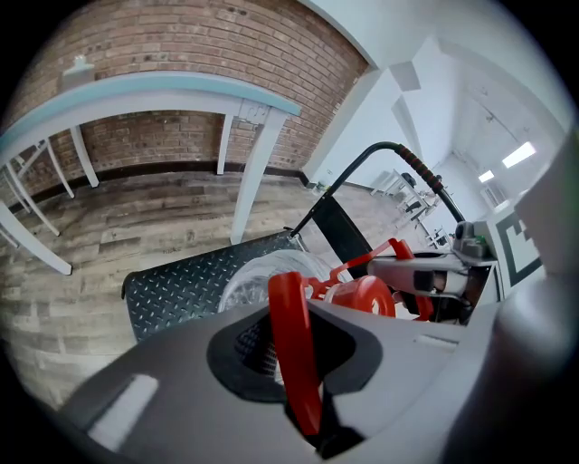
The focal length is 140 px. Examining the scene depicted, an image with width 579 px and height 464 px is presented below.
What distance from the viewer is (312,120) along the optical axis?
1029mm

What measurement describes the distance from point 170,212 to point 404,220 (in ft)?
15.33

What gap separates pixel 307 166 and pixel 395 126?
60.72 inches

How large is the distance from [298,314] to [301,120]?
1396 millimetres

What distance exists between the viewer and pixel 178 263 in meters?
0.45

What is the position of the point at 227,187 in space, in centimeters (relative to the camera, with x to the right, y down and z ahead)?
(-49.1, -36.4, 102.0)

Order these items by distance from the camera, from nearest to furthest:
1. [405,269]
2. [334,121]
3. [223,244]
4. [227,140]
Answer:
[405,269] < [223,244] < [227,140] < [334,121]

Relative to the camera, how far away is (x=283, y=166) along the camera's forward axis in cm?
138.4

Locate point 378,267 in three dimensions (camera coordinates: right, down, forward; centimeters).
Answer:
(10.4, 4.1, 13.7)

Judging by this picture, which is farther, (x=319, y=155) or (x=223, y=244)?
(x=319, y=155)

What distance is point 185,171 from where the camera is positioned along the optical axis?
0.91m

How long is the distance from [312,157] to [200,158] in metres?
1.12

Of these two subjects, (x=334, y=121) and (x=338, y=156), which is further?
(x=338, y=156)

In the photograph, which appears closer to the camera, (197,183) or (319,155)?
(197,183)

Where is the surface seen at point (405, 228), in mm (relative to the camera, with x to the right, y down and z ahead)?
(2884, -78, 2731)

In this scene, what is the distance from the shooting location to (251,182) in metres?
0.45

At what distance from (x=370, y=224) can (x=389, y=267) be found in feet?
6.61

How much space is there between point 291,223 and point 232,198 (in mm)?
511

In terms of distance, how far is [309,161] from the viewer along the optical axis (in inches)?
56.49

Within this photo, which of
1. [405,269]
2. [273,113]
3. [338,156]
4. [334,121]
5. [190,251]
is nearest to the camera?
[405,269]

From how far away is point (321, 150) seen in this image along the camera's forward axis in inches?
50.30

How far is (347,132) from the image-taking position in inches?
41.86

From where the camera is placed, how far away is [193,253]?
25.63 inches
